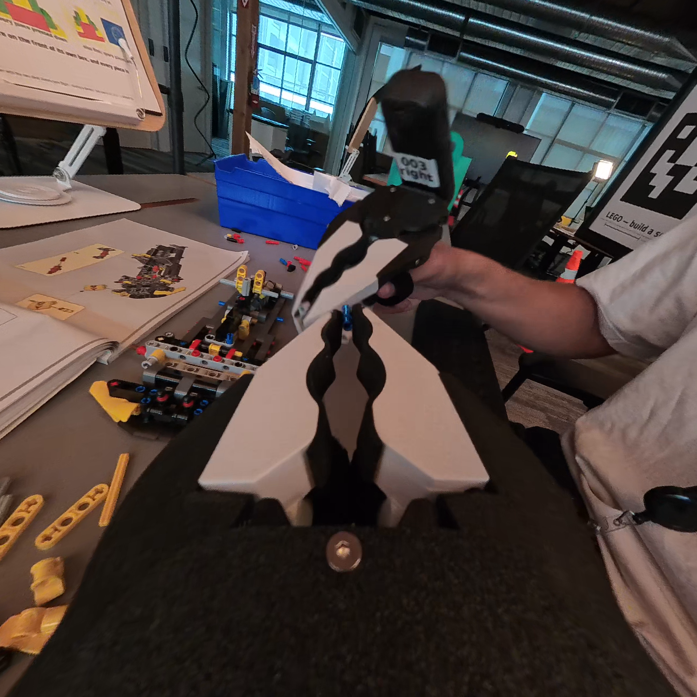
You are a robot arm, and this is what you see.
Question: depth check: point (530, 640) vs point (510, 440), which is farther
Answer: point (510, 440)

Question: Distance of point (524, 294) from the lens (inches)? Leave out the unit.
Answer: 13.8

Question: What is the distance between the camera and point (9, 685) (inches)? Leave out the unit.
Answer: 4.1

Question: Give me the range from the camera to point (310, 184). Answer in inches. Leave out the unit.
Answer: 20.3

Question: What's the camera depth reading for point (617, 536) (inches)? Leave out the unit.
Answer: 9.3

